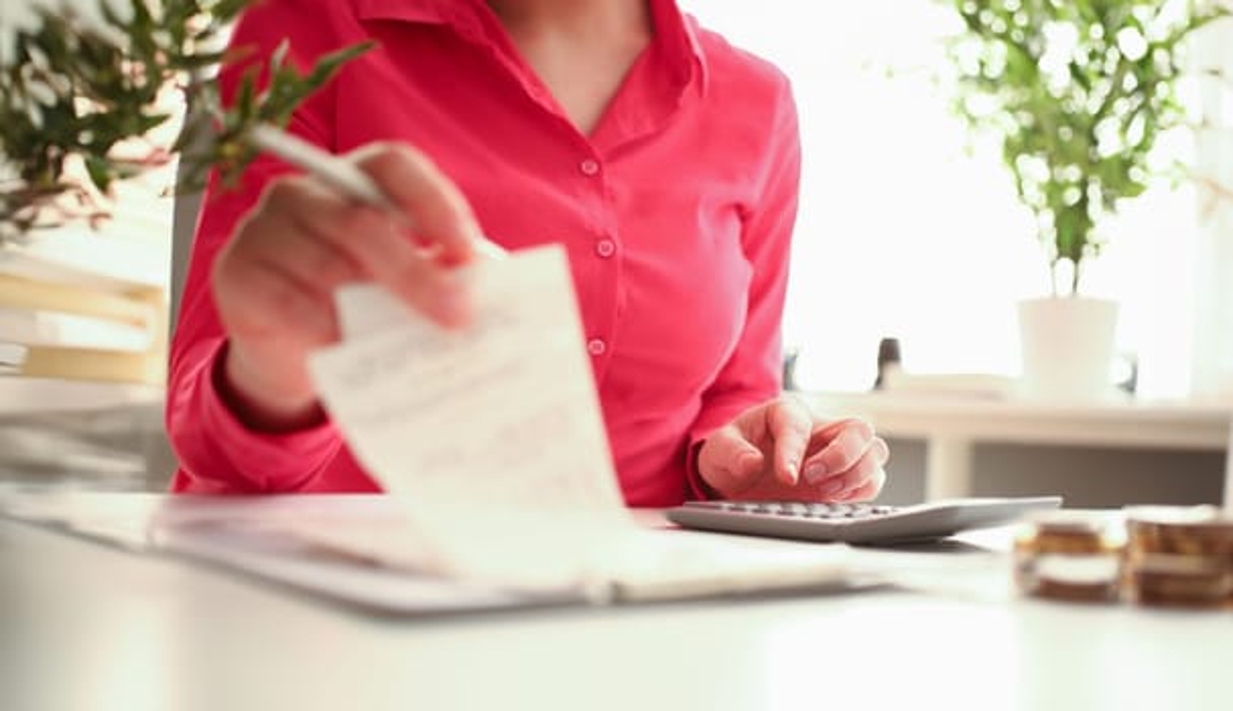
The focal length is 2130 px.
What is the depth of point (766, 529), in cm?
102.7
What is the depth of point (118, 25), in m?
0.795
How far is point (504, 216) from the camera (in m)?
1.395
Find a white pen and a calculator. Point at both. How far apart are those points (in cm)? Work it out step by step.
White pen: at (338, 173), depth: about 80.5 cm
Calculator: at (858, 516), depth: about 102.1 cm
Offset in the image plane: about 26.4 cm
Depth offset = 102.1 - 80.5 = 21.6 cm
Distance = sqrt(offset in the image plane^2 + depth offset^2) = sqrt(26.4^2 + 21.6^2) = 34.1 cm
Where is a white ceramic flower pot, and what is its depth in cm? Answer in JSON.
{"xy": [1067, 348], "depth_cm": 235.4}
